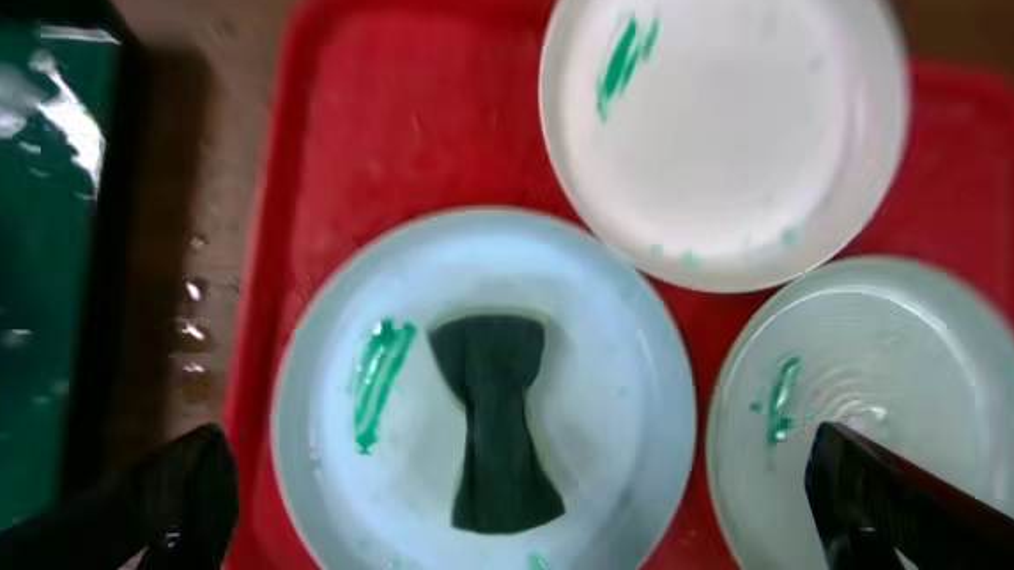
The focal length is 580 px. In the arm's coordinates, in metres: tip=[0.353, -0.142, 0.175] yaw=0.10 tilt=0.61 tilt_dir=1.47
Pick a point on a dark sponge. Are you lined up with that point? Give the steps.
Dark sponge: at (496, 420)
Spot straight below the gripper: (470, 381)
Offset right in the image ≈ 0.011 m
Offset up in the image ≈ -0.016 m
Image right, in the arm's axes = (cos(yaw), sin(yaw)) = (cos(0.10), sin(0.10)) = (0.995, 0.100)
Image up, in the arm's axes = (-sin(yaw), cos(yaw)) = (-0.100, 0.995)
Move = offset right * image right + offset up * image up = 0.011 * (0.995, 0.100) + (-0.016) * (-0.100, 0.995) = (0.013, -0.015) m
Goal = tip + move = (0.353, -0.142) + (0.013, -0.015) = (0.366, -0.157) m
Distance to move = sqrt(0.013^2 + (-0.015)^2) = 0.01985 m
Lined up (within 0.02 m)? 0.01985 < 0.02, so yes
